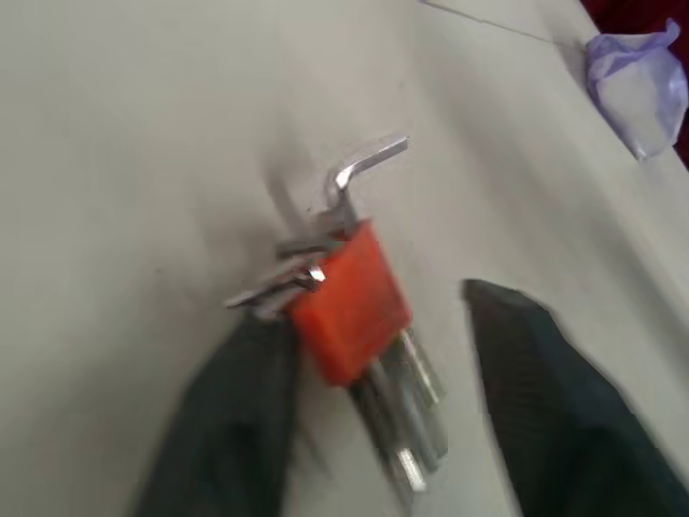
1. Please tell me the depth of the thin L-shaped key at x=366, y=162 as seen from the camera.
It's roughly 12 centimetres from the lens.
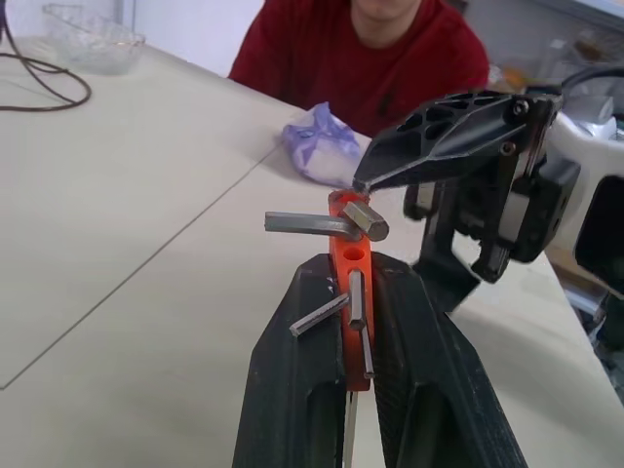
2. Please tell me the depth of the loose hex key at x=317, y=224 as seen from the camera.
It's roughly 9 centimetres from the lens.
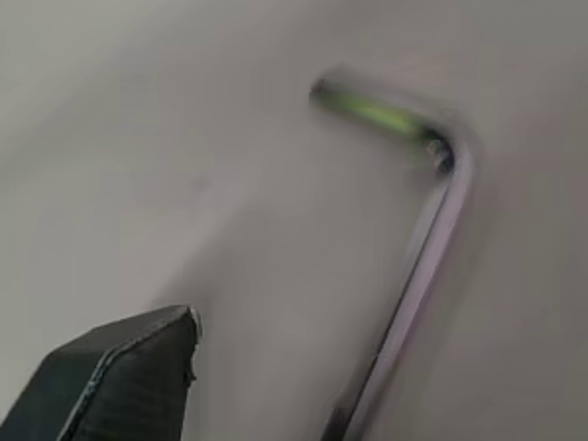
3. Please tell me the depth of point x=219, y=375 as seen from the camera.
It's roughly 11 centimetres from the lens.
